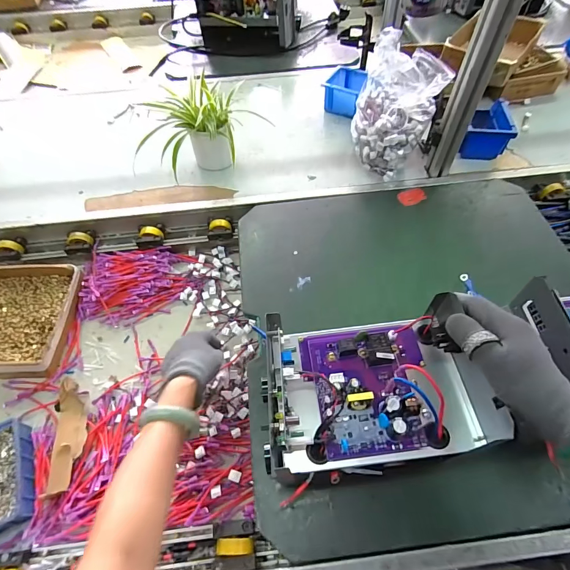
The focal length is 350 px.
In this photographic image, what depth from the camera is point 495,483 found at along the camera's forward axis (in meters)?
0.447

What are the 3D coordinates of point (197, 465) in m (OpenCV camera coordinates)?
(-0.133, 0.275, 0.538)

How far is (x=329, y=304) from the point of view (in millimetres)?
594

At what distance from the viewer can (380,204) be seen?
72.2 centimetres

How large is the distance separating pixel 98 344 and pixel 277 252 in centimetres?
38.2

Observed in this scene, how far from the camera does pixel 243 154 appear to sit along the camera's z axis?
825 millimetres

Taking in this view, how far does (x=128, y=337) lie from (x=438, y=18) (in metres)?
1.407

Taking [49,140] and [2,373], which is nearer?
[2,373]

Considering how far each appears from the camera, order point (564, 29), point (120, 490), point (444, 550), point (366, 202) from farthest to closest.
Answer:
1. point (564, 29)
2. point (366, 202)
3. point (444, 550)
4. point (120, 490)

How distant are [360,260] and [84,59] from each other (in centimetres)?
132.8

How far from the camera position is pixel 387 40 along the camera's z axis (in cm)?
67.2

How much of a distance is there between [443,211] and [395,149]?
0.515 feet

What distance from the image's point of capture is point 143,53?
1.262m

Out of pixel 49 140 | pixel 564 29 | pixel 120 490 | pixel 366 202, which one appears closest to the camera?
pixel 120 490

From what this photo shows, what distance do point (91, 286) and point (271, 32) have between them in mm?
928

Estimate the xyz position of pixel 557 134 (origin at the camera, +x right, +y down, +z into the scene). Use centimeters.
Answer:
(77.4, -42.9, 100.1)

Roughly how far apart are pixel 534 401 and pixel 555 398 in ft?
0.050

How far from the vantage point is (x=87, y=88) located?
3.804ft

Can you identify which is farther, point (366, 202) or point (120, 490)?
point (366, 202)

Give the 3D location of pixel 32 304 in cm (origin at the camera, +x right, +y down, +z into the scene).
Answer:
(-49.3, 3.9, 68.7)

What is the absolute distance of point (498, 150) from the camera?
0.758 m

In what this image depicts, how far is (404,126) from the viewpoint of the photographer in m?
0.685

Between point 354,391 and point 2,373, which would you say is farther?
point 2,373
